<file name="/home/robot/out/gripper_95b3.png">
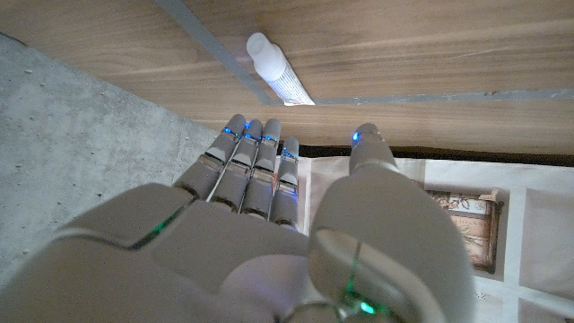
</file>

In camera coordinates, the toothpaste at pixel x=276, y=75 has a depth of 16.0 cm.
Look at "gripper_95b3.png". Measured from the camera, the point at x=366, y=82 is 19.1 cm away.
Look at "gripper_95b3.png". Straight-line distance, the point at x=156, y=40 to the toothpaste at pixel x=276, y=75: 11.2 cm.
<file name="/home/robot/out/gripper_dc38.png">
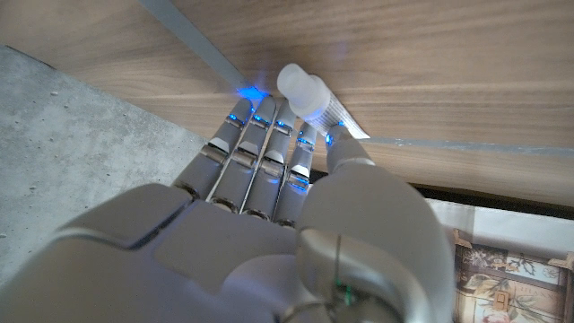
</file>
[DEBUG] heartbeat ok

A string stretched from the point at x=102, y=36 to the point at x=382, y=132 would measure 22.2 cm.
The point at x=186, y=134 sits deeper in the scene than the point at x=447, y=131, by 22.1 cm.
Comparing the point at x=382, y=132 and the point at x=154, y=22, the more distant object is the point at x=382, y=132.
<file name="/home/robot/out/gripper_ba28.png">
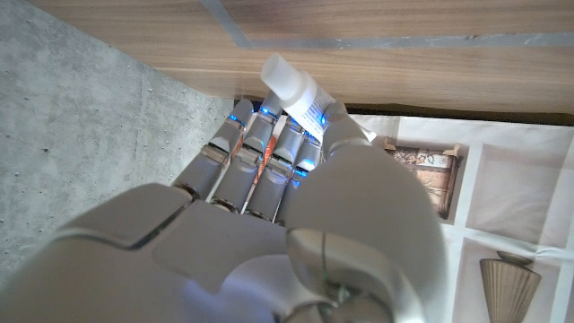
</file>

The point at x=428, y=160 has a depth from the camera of 37.2 cm.
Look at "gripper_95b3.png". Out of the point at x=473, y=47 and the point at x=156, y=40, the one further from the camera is the point at x=156, y=40.
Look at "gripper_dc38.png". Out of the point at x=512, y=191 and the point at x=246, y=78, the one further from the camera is the point at x=512, y=191.
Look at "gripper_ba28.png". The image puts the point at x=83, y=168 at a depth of 29.7 cm.
